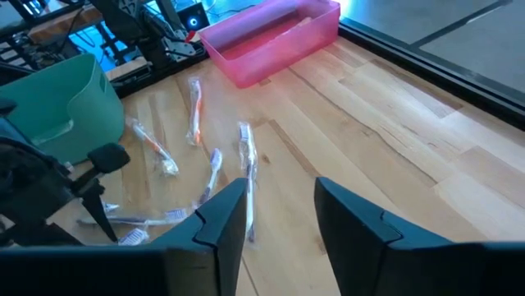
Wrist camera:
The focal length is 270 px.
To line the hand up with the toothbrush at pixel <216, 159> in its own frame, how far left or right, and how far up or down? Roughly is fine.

0.08 meters to the left, 0.10 meters down.

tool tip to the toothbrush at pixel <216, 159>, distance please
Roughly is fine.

0.30 meters.

